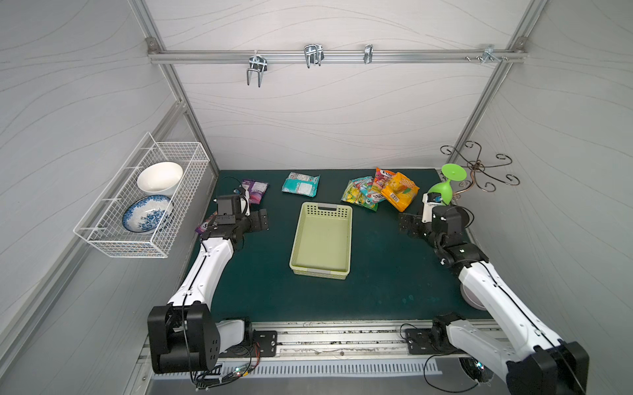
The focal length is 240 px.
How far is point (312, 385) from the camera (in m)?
0.686
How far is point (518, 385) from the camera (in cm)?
42.6
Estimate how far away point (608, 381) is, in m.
0.577
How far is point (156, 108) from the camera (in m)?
0.829
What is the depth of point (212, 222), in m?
0.646
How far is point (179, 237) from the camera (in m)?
0.635
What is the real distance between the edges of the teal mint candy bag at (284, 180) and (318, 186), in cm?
17.1
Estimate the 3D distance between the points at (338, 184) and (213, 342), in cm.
84.9
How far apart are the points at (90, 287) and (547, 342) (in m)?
0.951
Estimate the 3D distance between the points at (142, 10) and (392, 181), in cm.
107.5
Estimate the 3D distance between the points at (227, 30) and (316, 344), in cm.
105.6
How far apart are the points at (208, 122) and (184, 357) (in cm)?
90.1
